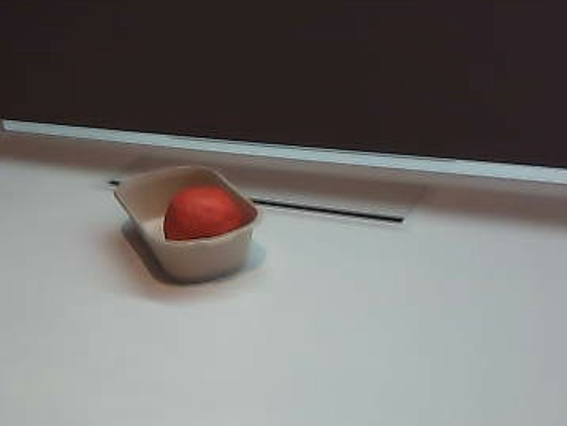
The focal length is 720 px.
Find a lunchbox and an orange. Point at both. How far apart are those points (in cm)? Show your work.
Lunchbox: at (197, 262), depth ~ 63.6 cm
Orange: at (206, 211), depth ~ 63.9 cm
Gap across the image ~ 4.6 cm
Depth gap = 63.9 - 63.6 = 0.3 cm
Total distance = sqrt(gap across the image**2 + depth gap**2) = sqrt(4.6**2 + 0.3**2) = 4.6 cm
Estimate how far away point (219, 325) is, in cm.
59.7
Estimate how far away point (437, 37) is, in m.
0.724
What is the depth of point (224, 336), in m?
0.582
